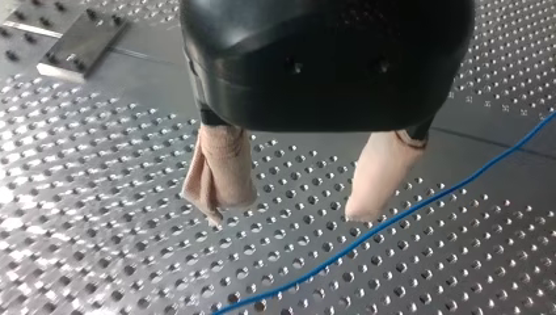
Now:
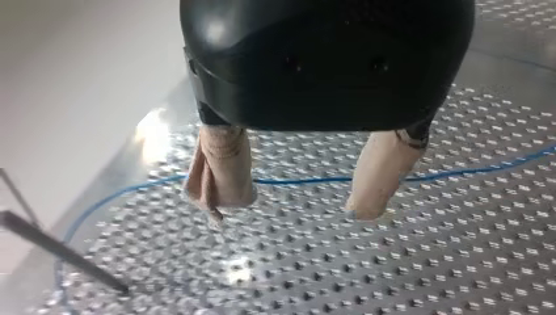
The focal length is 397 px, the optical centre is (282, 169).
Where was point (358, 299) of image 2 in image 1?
out of view
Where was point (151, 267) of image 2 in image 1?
out of view
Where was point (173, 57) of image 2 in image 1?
out of view
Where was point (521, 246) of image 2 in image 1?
out of view
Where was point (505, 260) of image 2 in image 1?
out of view
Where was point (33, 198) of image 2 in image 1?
out of view
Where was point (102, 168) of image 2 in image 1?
out of view
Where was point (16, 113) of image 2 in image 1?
out of view
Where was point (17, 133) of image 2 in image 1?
out of view
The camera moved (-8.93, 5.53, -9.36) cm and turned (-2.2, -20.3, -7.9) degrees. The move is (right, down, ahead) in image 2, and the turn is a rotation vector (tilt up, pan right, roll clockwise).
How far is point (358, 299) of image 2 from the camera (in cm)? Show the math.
In image 1: out of view, so can't triangulate
Depth ≈ 34.3 cm
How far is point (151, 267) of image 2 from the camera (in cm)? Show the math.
In image 1: out of view, so can't triangulate
Depth ≈ 38.5 cm
